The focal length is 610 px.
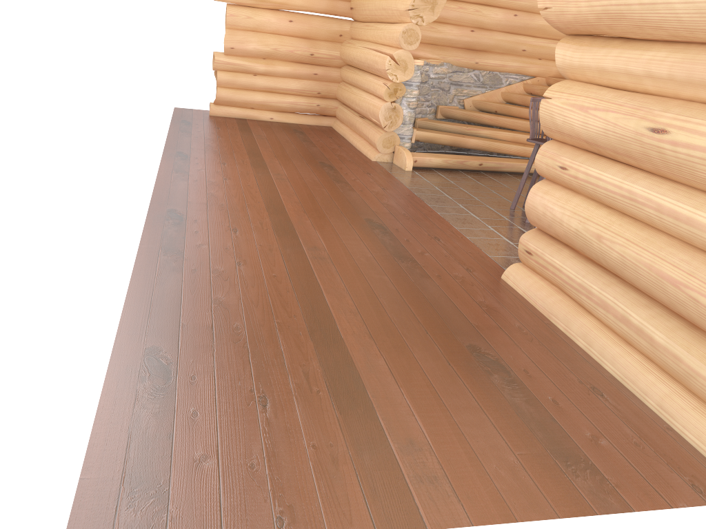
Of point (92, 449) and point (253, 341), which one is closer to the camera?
point (92, 449)

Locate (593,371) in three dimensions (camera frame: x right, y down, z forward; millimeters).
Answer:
(1483, 662, 3774)

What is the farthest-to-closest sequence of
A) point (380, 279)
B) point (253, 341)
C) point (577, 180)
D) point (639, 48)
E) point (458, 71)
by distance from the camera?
1. point (458, 71)
2. point (380, 279)
3. point (577, 180)
4. point (639, 48)
5. point (253, 341)

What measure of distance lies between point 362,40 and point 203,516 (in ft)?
31.7

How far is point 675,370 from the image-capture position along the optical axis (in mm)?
3390

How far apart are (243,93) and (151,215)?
6.40 meters

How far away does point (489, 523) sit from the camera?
8.06 ft

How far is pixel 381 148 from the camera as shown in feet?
29.9

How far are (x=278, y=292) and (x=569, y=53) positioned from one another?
280cm

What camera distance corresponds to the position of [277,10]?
1110 centimetres

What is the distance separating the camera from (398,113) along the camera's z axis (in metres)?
8.95

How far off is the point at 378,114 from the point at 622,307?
577 cm

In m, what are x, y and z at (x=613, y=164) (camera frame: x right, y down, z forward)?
(1.72, -0.66, 4.05)

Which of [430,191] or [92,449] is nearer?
[92,449]

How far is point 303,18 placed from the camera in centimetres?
1115

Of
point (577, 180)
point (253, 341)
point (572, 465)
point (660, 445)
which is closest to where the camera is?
point (572, 465)

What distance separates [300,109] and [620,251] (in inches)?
347

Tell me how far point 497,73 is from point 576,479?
8.91 m

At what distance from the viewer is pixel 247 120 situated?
1134cm

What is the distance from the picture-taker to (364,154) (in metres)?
9.59

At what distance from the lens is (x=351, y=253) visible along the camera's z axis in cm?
525

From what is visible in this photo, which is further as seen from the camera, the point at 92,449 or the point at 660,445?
the point at 660,445

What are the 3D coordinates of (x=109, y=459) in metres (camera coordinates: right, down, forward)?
(-1.01, 0.81, 2.54)
